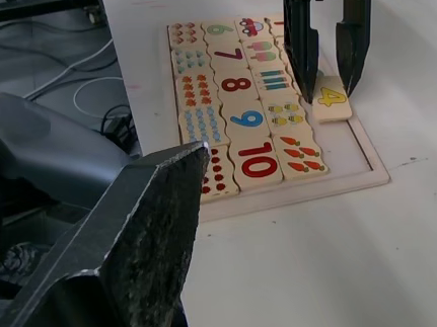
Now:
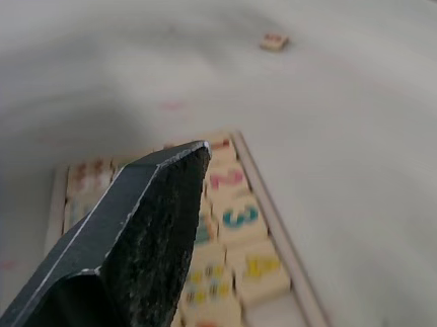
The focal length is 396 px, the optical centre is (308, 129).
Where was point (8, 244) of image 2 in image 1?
[132, 74]
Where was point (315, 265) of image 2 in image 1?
[367, 114]
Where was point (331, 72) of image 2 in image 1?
out of view
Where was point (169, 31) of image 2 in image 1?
out of view
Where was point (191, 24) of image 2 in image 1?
out of view
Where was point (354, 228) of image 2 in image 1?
[398, 94]
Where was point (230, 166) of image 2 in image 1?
hidden
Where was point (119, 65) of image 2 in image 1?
out of view
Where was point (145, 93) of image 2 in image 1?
out of view
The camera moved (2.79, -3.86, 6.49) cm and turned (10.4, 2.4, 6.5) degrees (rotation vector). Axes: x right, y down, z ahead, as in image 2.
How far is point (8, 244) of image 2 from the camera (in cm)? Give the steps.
In image 1: (132, 74)
Lens distortion: too large to triangulate
Estimated depth ≈ 22.4 cm
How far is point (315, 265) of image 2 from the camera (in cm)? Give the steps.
In image 1: (367, 114)
Lens distortion: small
Without the rotation = (367, 114) rotated by (-10.4, -2.4, -6.5) degrees = (353, 180)
Parallax in y = 180 - 265 = -85 px
Pixels from centre = 180 - 129 = 51 px
Depth = (focal length * move down - pixels from centre * move ahead) / parallax = (396 * (-3.86) - 51 * 6.49) / (-85) = (-1528.56 - 330.99) / (-85) = -1859.55 / (-85) = 21.9 cm
